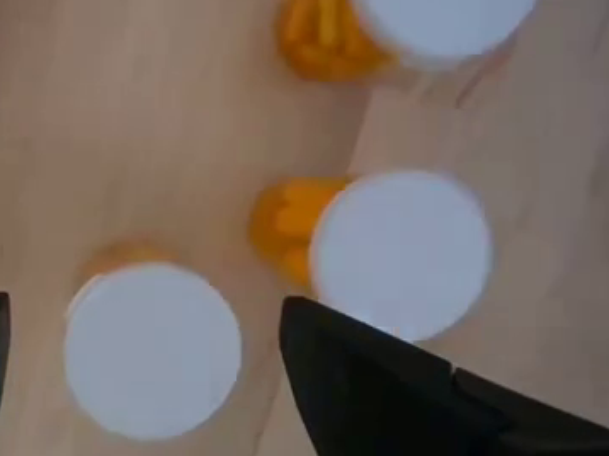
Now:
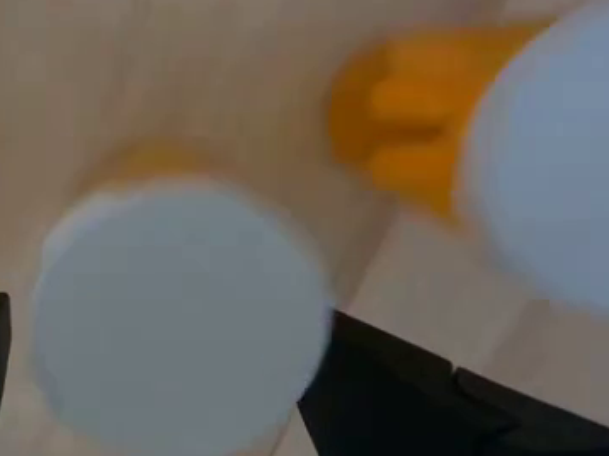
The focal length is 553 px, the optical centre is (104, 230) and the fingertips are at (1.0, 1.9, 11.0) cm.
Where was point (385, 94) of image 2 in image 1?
[283, 216]
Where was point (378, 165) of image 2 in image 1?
[286, 262]
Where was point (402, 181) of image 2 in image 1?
[297, 273]
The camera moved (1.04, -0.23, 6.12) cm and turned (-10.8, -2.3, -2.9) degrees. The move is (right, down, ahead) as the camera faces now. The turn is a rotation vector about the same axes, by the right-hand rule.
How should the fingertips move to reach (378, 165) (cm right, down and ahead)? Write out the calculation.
Same point in image 1: (286, 262)
Lens distortion: small
With the camera's turn undone = (286, 262) rotated by (10.8, 2.3, 2.9) degrees = (313, 167)
Parallax in x = 313 - 378 = -65 px
Pixels from centre = 313 - 104 = 209 px
Depth = (focal length × move right - pixels from centre × move ahead) / parallax = (553 × 1.04 - 209 × 6.12) / (-65) = (575.12 - 1279.08) / (-65) = -703.96 / (-65) = 10.8 cm
Right of the camera = (x - centre x) × depth / focal length = (378 - 104) × 10.8 / 553 = 5.4 cm
Down from the camera = (y - centre y) × depth / focal length = (165 - 230) × 10.8 / 553 = -1.3 cm
From the fingertips = (right, down, depth) - fingertips = (5.4, -1.3, 10.8) - (1.0, 1.9, 11.0) = (4.4, -3.2, -0.2) cm
Between the fingers? no
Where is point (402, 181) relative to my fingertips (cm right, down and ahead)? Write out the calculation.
Same point in image 1: (297, 273)
Lens distortion: small
With the camera's turn undone = (297, 273) rotated by (10.8, 2.3, 2.9) degrees = (323, 179)
Parallax in x = 323 - 402 = -79 px
Pixels from centre = 323 - 104 = 219 px
Depth = (focal length × move right - pixels from centre × move ahead) / parallax = (553 × 1.04 - 219 × 6.12) / (-79) = (575.12 - 1340.28) / (-79) = -765.16 / (-79) = 9.7 cm
Right of the camera = (x - centre x) × depth / focal length = (402 - 104) × 9.7 / 553 = 5.2 cm
Down from the camera = (y - centre y) × depth / focal length = (181 - 230) × 9.7 / 553 = -0.9 cm
From the fingertips = (right, down, depth) - fingertips = (5.2, -0.9, 9.7) - (1.0, 1.9, 11.0) = (4.2, -2.8, -1.3) cm
Between the fingers? no
